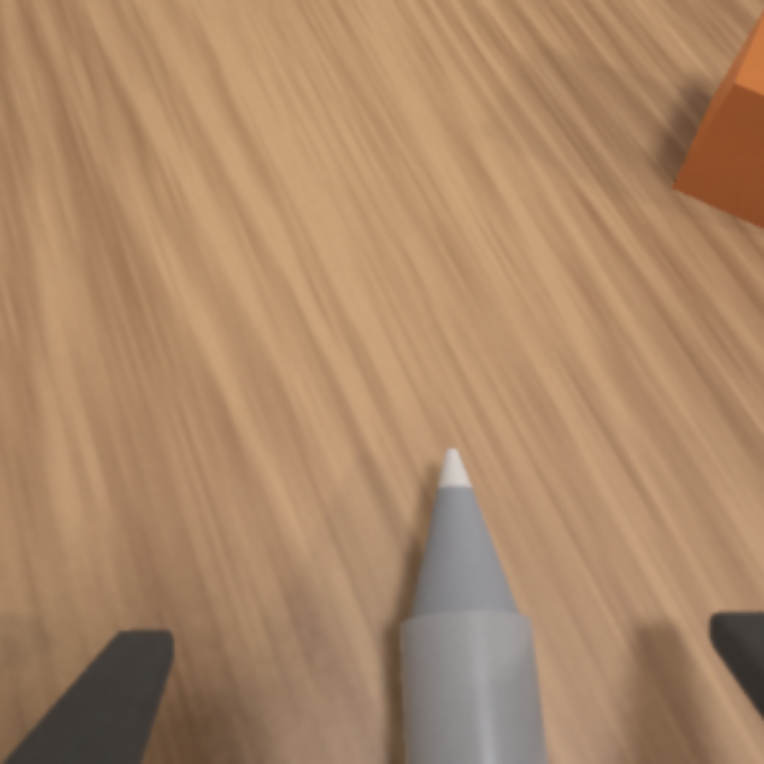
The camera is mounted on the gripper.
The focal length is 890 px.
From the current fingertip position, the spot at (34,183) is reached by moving 6.6cm to the left, 5.1cm up and 5.9cm forward.
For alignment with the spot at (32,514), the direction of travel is left.
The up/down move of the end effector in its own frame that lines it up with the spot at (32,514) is 0.6cm up.
